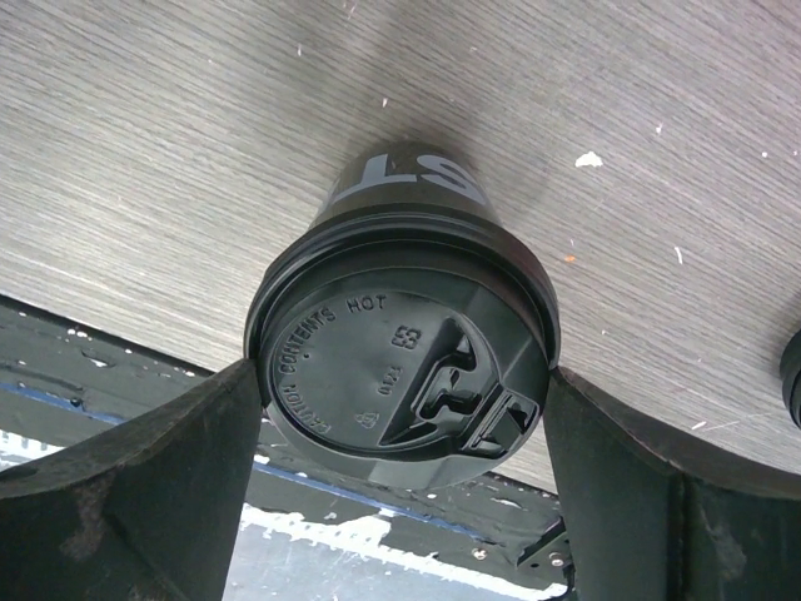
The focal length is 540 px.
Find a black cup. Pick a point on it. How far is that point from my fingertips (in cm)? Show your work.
Where the fingertips would meet: at (401, 373), depth ≈ 14.9 cm
Black cup: at (402, 324), depth ≈ 13.0 cm
Ahead = object depth − fingertip depth = 13.0 − 14.9 = -1.9 cm
Right of the fingertips ≈ 0.1 cm
Down from the fingertips ≈ -1.4 cm
Total distance = √(ahead² + right² + down²) = √((-1.9)² + 0.1² + (-1.4)²) = 2.4 cm
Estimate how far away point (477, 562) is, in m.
0.406
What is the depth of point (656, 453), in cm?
8.3
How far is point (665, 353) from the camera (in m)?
0.277
